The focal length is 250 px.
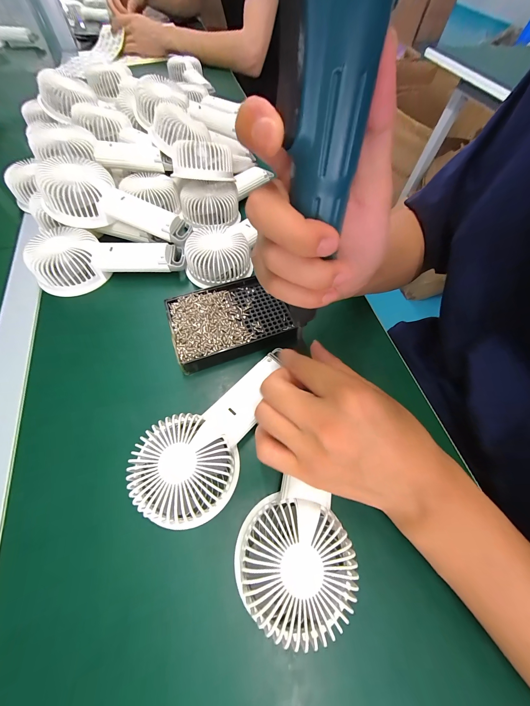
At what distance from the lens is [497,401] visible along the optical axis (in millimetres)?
241

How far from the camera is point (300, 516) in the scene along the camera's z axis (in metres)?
0.184

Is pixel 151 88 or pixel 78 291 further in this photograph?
pixel 151 88

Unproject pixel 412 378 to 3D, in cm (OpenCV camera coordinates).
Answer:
(16.7, 2.9, 28.5)

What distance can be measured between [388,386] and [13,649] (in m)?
0.375

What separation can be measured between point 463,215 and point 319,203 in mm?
220

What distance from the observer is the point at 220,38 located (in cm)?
62.8

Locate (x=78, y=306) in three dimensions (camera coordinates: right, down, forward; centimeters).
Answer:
(-22.7, -5.6, 30.6)

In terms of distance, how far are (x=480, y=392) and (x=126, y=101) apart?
2.156 feet

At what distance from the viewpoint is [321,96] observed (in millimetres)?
102

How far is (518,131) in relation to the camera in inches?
7.81

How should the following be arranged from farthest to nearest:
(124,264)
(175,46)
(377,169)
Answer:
(175,46) > (124,264) > (377,169)

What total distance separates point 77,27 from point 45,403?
119.8cm

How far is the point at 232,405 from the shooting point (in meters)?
0.226

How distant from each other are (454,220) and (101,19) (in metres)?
1.257

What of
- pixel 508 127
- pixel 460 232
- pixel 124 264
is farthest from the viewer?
pixel 124 264

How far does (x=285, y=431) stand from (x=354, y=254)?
0.413 feet

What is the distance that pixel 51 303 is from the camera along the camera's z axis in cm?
30.2

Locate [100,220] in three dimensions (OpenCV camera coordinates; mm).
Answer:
(-208, -167, 316)

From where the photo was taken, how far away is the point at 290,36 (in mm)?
653

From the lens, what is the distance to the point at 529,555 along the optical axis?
14.2cm

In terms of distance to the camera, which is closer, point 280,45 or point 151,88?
point 151,88

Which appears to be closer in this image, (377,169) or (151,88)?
(377,169)
